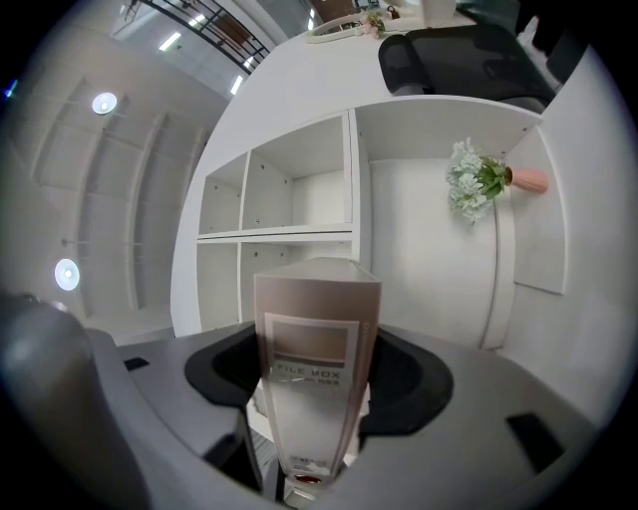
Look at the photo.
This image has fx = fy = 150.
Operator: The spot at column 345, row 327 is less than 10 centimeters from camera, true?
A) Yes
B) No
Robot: A)
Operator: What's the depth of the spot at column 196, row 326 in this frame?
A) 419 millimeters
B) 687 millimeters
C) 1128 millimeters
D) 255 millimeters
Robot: C)
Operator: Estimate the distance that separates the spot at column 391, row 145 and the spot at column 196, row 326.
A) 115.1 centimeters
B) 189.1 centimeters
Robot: B)
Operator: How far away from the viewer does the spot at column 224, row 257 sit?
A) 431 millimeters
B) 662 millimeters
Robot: B)
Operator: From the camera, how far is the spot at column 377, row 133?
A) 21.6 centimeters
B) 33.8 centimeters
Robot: B)
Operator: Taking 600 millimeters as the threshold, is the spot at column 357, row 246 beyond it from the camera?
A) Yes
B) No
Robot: B)
